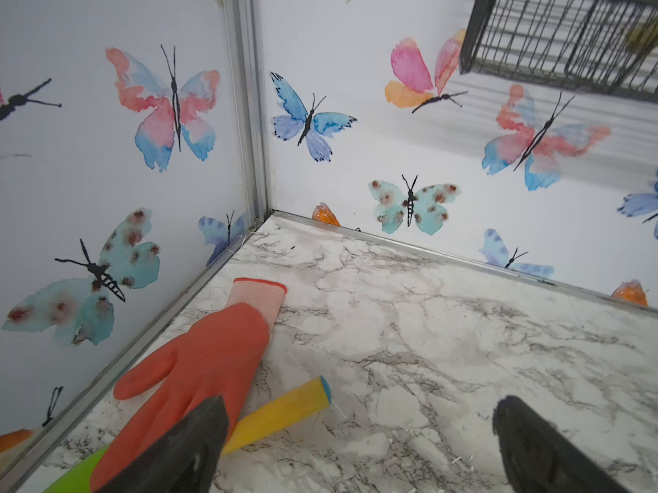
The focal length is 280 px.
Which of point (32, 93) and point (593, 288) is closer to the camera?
point (32, 93)

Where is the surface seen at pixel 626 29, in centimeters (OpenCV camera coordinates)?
(32.7, -22.4, 27.7)

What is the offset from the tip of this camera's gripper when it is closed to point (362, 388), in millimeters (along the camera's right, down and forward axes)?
(27, 88, 193)

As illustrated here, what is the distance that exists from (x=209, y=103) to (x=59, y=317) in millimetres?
301

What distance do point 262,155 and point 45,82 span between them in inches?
10.78

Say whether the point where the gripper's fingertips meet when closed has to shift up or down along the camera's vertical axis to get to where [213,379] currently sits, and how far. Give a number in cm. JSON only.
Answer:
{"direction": "down", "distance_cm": 6.1}

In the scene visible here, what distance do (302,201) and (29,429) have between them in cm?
41.3

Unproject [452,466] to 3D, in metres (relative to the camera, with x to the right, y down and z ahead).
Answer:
(0.112, 0.186, 0.237)

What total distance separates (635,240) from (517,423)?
52.9 centimetres

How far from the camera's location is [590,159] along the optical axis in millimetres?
358

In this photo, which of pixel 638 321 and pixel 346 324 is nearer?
pixel 346 324

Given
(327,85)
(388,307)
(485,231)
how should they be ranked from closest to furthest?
(388,307) → (327,85) → (485,231)

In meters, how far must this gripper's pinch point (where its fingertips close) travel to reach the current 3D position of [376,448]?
0.198

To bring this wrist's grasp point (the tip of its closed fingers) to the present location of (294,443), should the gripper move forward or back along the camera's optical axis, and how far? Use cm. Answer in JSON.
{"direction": "forward", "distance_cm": 15.6}

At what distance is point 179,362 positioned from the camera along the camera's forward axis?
0.266 meters

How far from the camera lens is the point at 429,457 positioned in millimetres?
243

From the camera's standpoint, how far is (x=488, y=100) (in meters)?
0.363

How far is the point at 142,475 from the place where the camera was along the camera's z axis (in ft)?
0.213

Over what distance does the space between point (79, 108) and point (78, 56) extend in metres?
0.040

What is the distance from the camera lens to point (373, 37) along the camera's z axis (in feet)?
1.195

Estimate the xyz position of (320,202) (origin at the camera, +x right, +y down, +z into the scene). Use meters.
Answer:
(-0.014, -0.076, 0.524)

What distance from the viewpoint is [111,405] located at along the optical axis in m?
0.253

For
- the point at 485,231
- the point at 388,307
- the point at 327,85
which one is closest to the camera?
the point at 388,307

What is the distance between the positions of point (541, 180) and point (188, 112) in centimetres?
51.1

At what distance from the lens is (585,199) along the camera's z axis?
385 mm

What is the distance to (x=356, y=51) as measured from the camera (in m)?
0.381
